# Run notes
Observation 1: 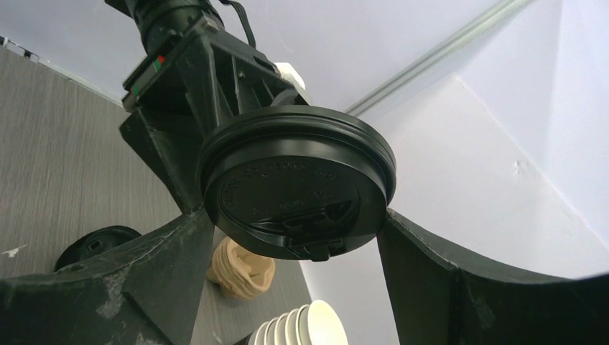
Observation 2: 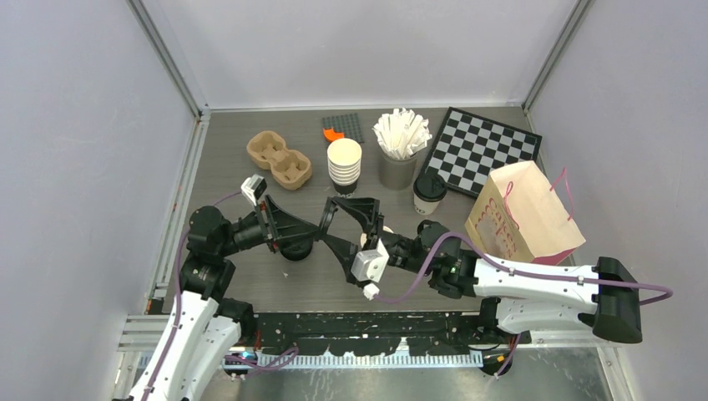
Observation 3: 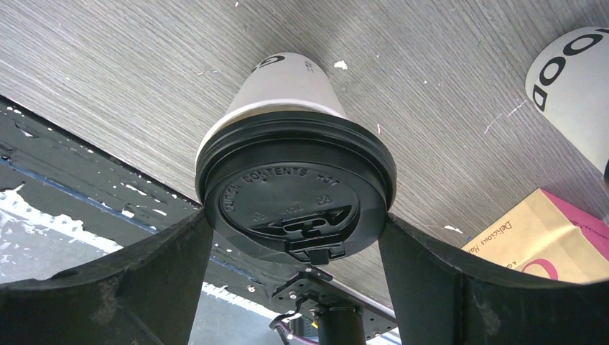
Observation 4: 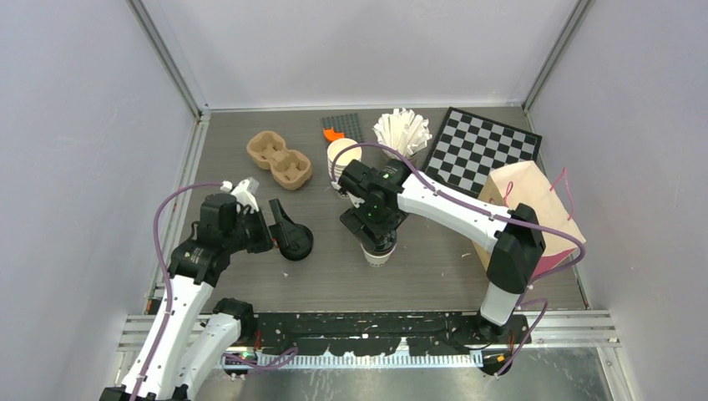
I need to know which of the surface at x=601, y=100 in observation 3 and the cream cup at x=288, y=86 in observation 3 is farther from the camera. the surface at x=601, y=100 in observation 3
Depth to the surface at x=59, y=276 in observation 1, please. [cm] 6.6cm
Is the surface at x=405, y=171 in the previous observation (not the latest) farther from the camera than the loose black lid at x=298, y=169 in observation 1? yes
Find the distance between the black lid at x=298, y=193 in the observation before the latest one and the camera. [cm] 12.5cm
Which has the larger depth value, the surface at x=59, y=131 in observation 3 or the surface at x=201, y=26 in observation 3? the surface at x=59, y=131 in observation 3
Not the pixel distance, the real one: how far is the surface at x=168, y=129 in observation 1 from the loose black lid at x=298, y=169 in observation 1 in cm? 11.0cm
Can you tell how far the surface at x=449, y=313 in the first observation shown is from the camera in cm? 7.8cm
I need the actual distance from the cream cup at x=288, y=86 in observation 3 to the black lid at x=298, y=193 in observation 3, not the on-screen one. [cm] 5.2cm
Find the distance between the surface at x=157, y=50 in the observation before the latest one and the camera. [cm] 22.0cm
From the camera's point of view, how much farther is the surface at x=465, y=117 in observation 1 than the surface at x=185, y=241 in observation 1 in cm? 64.7cm
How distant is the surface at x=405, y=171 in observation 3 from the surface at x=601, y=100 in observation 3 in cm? 14.5cm
